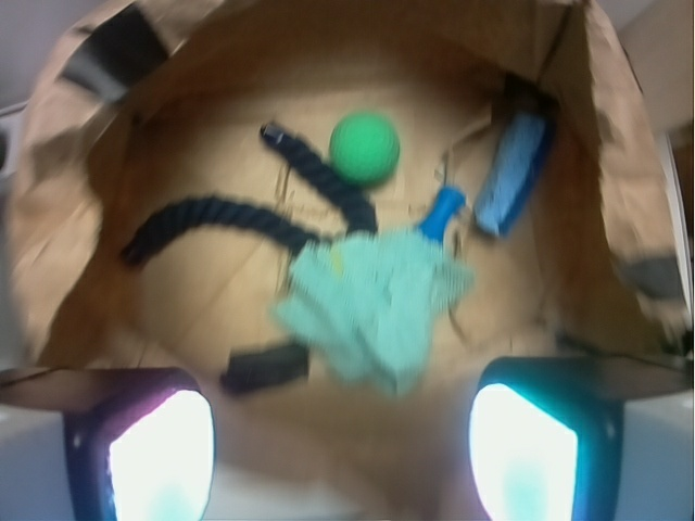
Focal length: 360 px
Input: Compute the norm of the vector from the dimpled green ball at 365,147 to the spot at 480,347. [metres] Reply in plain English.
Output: Going straight from the dimpled green ball at 365,147 to the spot at 480,347 covers 0.141 m.
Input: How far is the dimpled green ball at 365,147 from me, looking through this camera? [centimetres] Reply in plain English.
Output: Relative to the camera, the dimpled green ball at 365,147 sits at a depth of 21.1 cm.
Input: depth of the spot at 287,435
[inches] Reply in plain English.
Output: The spot at 287,435 appears at a camera distance of 8.7 in.
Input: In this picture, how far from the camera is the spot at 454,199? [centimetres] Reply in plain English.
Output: Measured from the camera, the spot at 454,199 is 21.9 cm away.
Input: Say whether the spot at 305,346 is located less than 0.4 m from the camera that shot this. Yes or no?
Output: yes
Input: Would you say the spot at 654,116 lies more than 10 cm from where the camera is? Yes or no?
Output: yes
